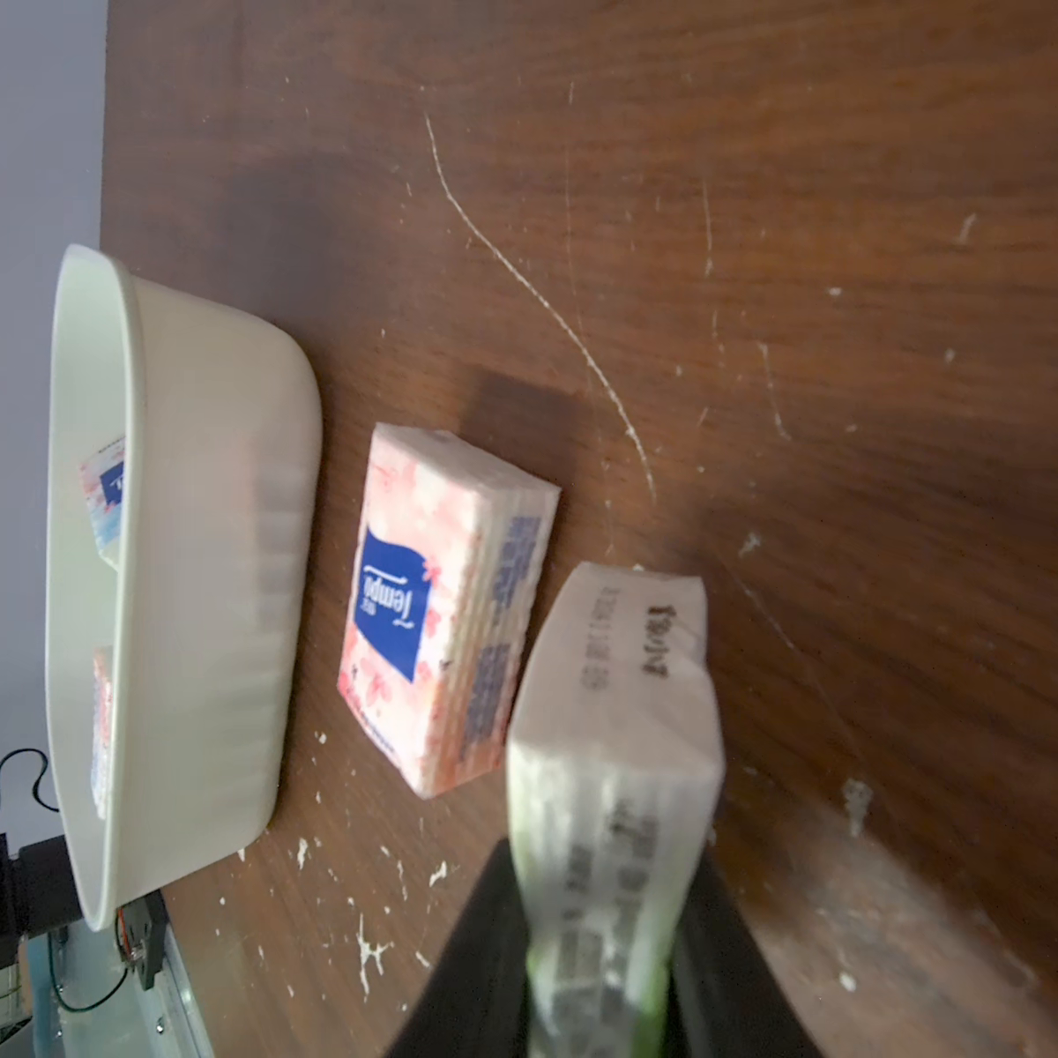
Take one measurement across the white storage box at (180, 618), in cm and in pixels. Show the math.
Actual size ≈ 20.8 cm
Endpoints: (173, 879), (189, 295)
Apparent size = sqrt((189 - 173)^2 + (879 - 295)^2) = 584 px
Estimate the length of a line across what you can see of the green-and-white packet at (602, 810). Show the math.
Actual size ≈ 2.4 cm
Endpoints: (509, 810), (713, 810)
Apparent size = 713 - 509 = 204 px
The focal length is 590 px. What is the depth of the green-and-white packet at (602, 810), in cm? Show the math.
Distance from the camera = focal length * actual size / apparent size = 590 * 2.4 / 204 = 6.9 cm
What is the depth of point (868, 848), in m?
0.098
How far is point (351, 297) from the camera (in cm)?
20.9
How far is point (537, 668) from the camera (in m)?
0.083
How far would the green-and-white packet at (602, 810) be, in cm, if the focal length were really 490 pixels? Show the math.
Distance from the camera = focal length * actual size / apparent size = 490 * 2.4 / 204 = 5.8 cm
